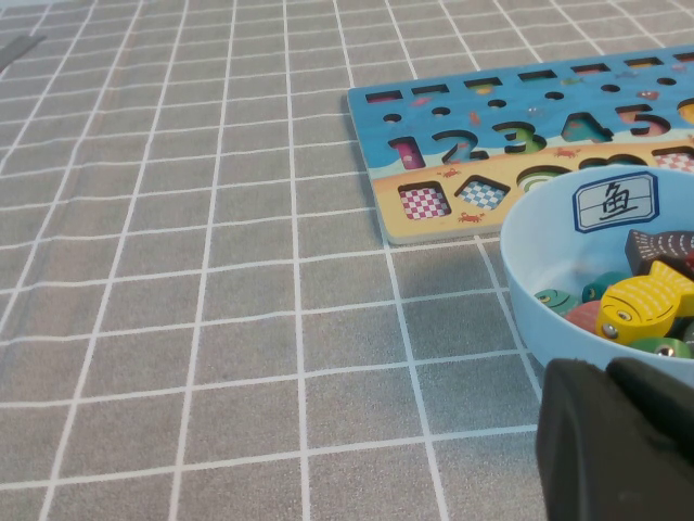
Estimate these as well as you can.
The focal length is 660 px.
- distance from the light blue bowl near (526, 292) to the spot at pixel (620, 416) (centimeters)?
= 16.1
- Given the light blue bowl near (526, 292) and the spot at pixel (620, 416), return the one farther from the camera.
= light blue bowl near (526, 292)
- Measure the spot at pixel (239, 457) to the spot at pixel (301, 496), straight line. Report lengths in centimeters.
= 3.1
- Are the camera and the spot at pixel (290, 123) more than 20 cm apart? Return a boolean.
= True
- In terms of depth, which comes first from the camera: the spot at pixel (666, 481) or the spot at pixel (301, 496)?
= spot at pixel (666, 481)
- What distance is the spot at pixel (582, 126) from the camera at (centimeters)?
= 42.3
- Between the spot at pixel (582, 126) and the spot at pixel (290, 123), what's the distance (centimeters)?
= 19.5
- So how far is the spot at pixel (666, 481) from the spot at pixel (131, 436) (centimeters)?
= 23.8
